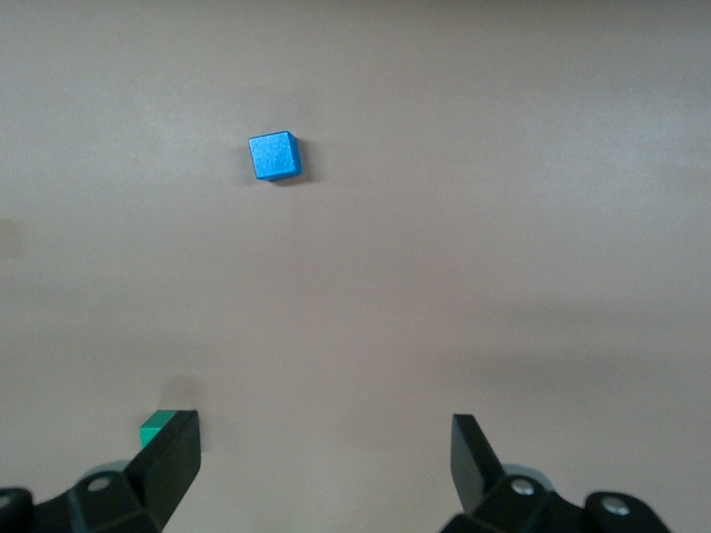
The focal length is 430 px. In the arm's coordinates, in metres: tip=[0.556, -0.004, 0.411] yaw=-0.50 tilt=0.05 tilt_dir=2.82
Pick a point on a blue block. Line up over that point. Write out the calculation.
Blue block: at (274, 150)
Going straight down, the gripper lands at: (363, 274)
Offset right in the picture ≈ -0.100 m
Offset up in the picture ≈ 0.156 m
Picture right, in the arm's axes = (cos(yaw), sin(yaw)) = (cos(-0.50), sin(-0.50)) = (0.878, -0.479)
Picture up, in the arm's axes = (-sin(yaw), cos(yaw)) = (0.479, 0.878)
Move = offset right * picture right + offset up * picture up = -0.100 * (0.878, -0.479) + 0.156 * (0.479, 0.878) = (-0.013, 0.185) m
Target = tip + move = (0.556, -0.004) + (-0.013, 0.185) = (0.543, 0.181) m
Length of the move = sqrt((-0.013)^2 + 0.185^2) = 0.185 m
Already lined up (within 0.02 m)? 0.185 >= 0.02, so no
